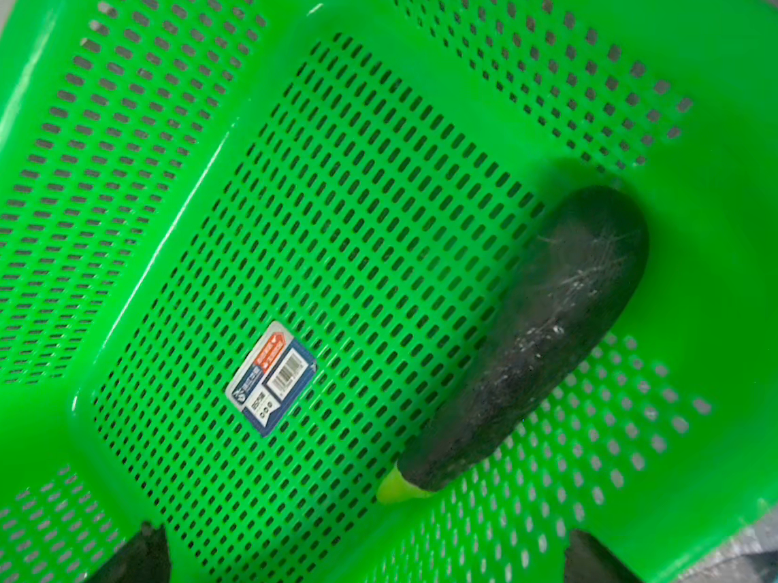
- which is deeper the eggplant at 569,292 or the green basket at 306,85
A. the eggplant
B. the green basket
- B. the green basket
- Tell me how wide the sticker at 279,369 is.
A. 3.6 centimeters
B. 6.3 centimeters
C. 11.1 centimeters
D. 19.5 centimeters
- A. 3.6 centimeters
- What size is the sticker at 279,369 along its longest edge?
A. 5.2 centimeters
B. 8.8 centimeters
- A. 5.2 centimeters
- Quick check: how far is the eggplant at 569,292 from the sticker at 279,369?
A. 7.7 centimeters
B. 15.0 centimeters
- B. 15.0 centimeters
